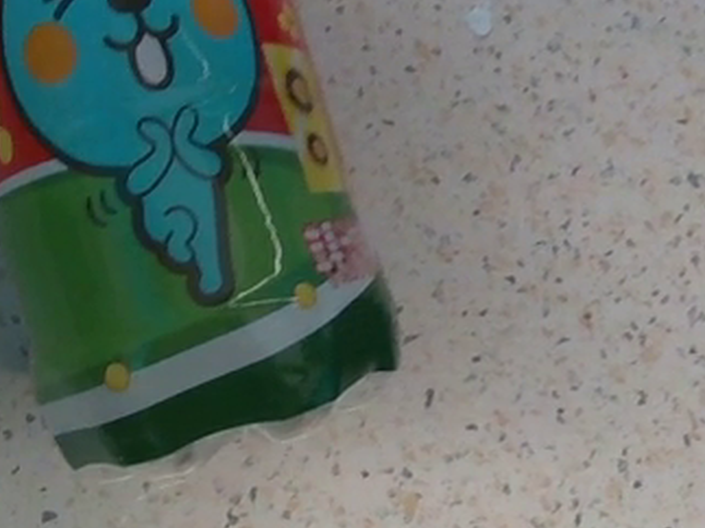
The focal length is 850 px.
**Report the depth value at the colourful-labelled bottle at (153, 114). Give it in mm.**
roughly 122 millimeters

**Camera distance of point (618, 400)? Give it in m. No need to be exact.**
roughly 0.21 meters

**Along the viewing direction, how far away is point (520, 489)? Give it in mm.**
roughly 202 millimeters

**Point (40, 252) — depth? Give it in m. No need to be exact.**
roughly 0.13 meters

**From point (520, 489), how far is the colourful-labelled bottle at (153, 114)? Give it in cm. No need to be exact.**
roughly 13 centimeters

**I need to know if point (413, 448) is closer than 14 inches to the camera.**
yes

